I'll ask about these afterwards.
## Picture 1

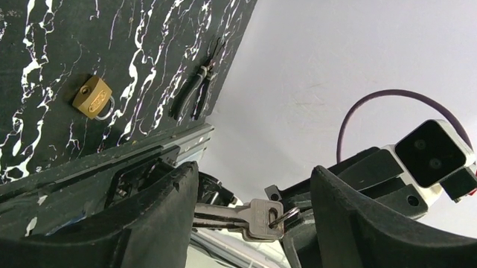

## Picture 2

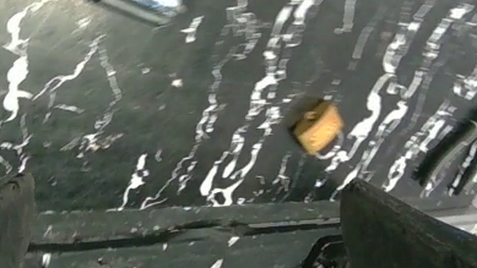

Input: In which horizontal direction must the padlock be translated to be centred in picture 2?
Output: Left
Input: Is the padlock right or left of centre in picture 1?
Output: Left
